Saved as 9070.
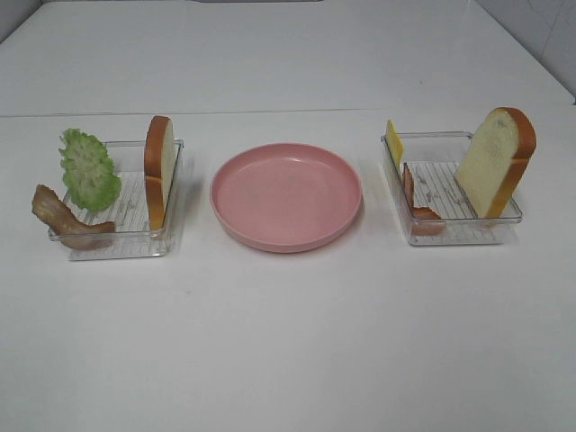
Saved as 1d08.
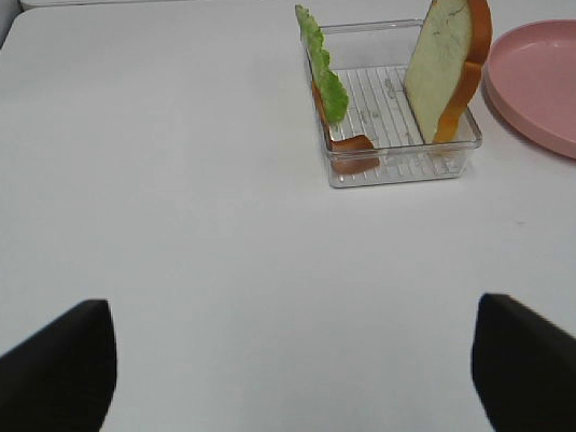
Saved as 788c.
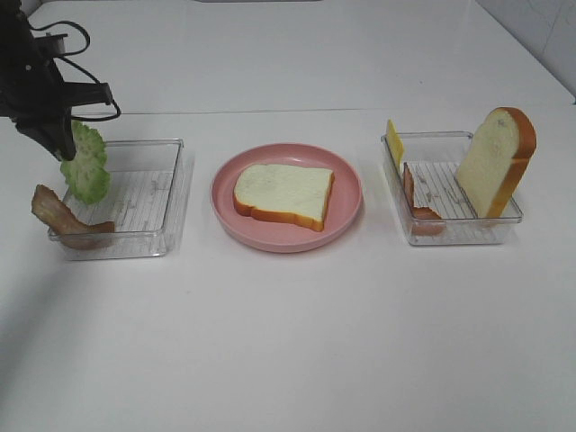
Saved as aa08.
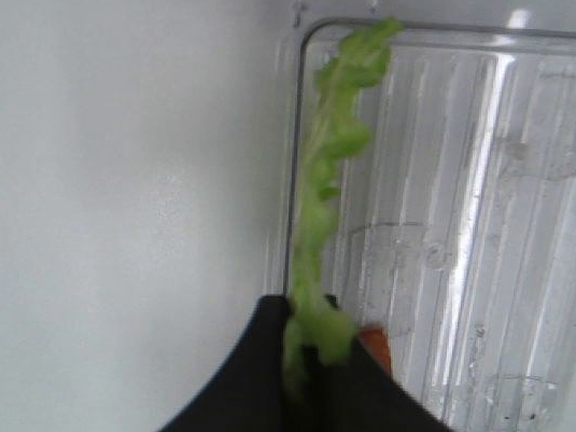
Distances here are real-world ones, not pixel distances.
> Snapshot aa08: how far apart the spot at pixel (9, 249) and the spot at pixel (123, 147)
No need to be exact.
58 mm
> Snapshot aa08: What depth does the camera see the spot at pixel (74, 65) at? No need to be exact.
178 mm
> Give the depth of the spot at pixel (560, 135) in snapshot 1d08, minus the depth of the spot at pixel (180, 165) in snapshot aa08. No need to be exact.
279 mm
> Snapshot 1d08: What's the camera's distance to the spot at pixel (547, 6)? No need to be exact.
657 mm
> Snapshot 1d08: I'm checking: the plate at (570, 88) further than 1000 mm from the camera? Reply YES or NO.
NO
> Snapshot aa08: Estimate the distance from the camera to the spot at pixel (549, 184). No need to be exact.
209 mm
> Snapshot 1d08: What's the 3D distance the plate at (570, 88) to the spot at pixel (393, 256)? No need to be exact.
292 mm
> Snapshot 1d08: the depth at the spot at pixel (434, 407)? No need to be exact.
355 mm
